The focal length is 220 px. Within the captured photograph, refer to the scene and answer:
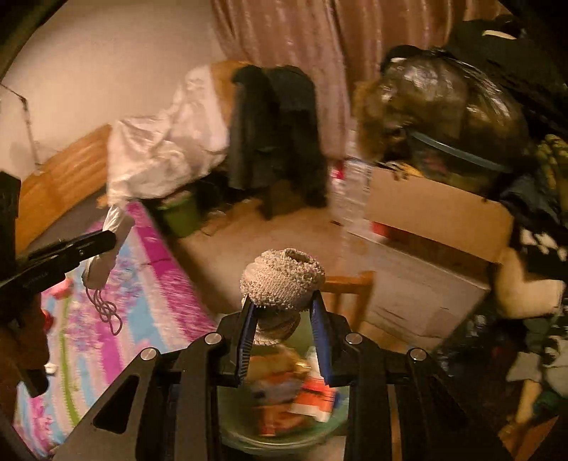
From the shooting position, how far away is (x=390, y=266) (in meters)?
0.63

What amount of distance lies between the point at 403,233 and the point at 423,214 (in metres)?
0.16

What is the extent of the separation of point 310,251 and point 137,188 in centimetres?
116.0

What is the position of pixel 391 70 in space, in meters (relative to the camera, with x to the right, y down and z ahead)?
(0.230, -0.367, 0.314)

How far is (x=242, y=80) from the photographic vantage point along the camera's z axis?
0.89 metres

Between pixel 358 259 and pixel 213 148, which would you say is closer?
pixel 358 259

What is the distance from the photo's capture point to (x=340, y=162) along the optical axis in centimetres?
119.7

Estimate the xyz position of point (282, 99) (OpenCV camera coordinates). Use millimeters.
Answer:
(-5, -726, 944)

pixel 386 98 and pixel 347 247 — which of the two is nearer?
pixel 386 98

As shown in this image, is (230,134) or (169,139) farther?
(169,139)

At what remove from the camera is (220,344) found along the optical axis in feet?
0.25

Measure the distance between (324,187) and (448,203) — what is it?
3.644 ft

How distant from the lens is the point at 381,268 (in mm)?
657

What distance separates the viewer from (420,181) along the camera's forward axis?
42.0 cm

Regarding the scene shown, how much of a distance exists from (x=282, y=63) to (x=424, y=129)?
1387 mm

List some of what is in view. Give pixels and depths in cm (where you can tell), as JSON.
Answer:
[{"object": "balled grey knit sock", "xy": [282, 277], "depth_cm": 11.0}, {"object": "pale green bin", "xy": [285, 439]}]

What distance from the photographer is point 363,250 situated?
0.67 metres

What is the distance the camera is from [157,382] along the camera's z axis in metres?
0.06
